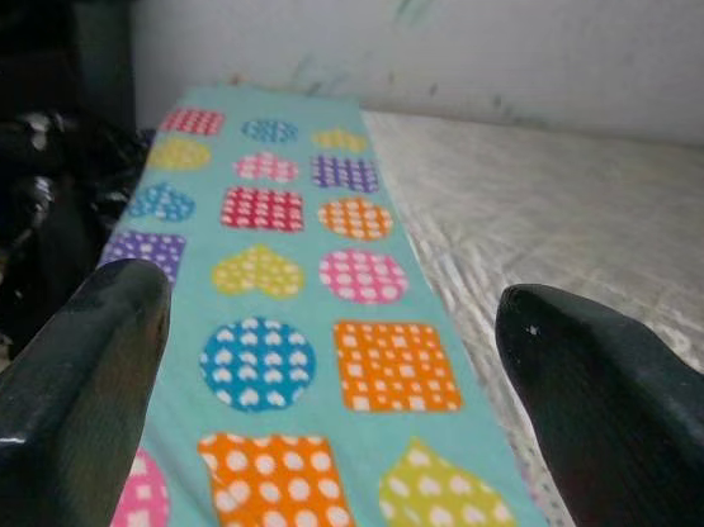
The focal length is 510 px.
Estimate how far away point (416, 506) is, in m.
0.45
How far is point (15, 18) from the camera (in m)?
0.87
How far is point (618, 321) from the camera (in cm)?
7.6
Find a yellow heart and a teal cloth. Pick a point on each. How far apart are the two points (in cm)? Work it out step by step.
Yellow heart: at (260, 269), depth ~ 70.9 cm
Teal cloth: at (369, 441), depth ~ 50.1 cm
Offset in the image plane ~ 20.9 cm
Depth offset = 70.9 - 50.1 = 20.8 cm
Distance = sqrt(offset in the image plane**2 + depth offset**2) = sqrt(20.9**2 + 20.8**2) = 29.5 cm
